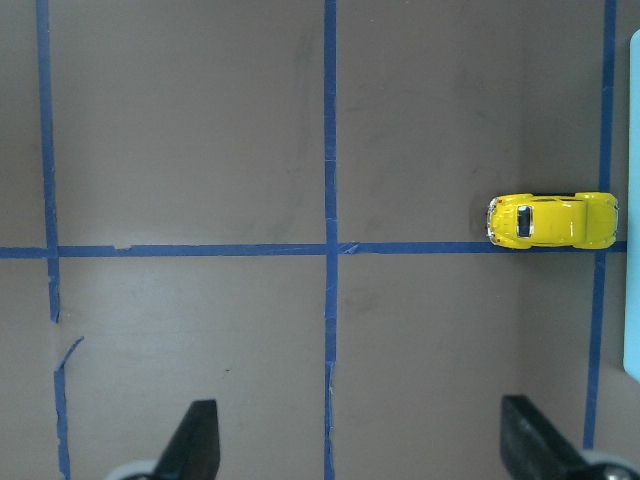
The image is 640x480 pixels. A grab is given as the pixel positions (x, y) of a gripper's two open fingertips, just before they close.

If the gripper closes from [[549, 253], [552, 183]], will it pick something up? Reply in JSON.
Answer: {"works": true}

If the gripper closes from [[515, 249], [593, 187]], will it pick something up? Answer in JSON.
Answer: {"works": false, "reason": "slips"}

